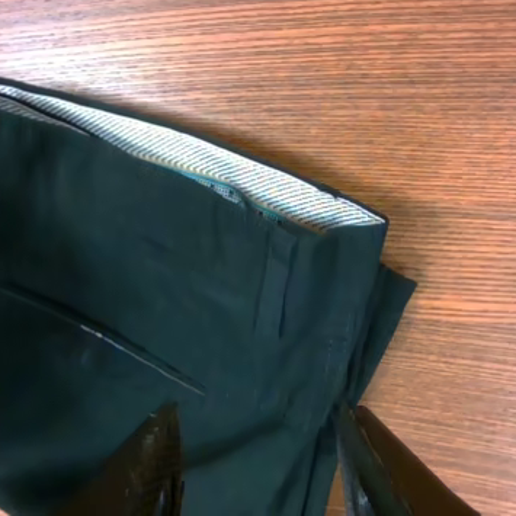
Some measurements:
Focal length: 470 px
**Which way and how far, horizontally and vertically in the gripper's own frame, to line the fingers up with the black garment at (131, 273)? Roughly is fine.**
8 centimeters to the left, then 5 centimeters down

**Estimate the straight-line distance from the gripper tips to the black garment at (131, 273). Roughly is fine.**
19 centimeters

